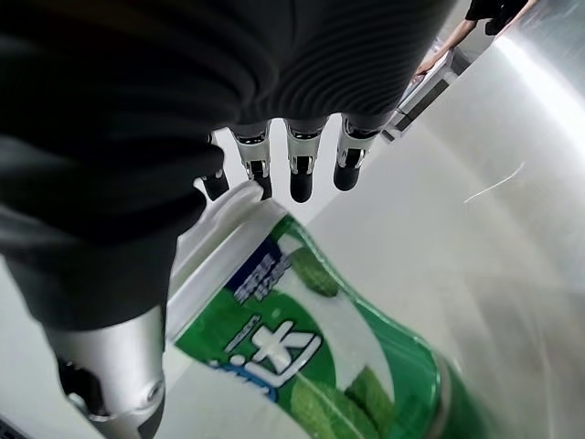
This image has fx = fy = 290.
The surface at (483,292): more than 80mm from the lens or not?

yes

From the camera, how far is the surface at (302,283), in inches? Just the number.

3.8

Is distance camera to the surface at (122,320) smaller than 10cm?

yes

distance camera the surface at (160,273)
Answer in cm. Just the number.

6.2

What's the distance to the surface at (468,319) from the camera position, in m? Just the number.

0.160

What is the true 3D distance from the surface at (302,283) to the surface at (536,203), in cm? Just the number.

16.4

